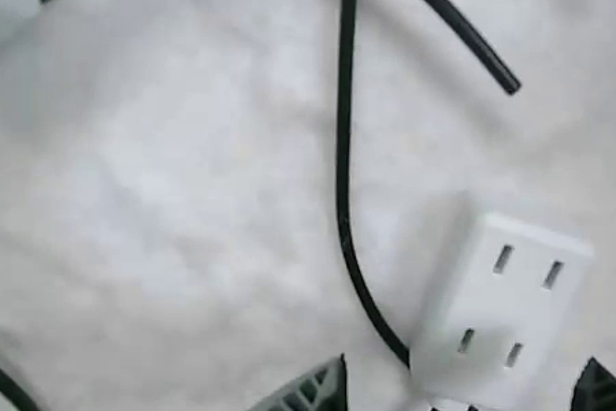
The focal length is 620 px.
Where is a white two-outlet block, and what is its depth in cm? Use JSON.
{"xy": [497, 308], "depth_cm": 14.4}
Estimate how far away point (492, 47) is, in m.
0.123
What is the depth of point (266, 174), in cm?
13.5
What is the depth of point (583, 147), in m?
0.135
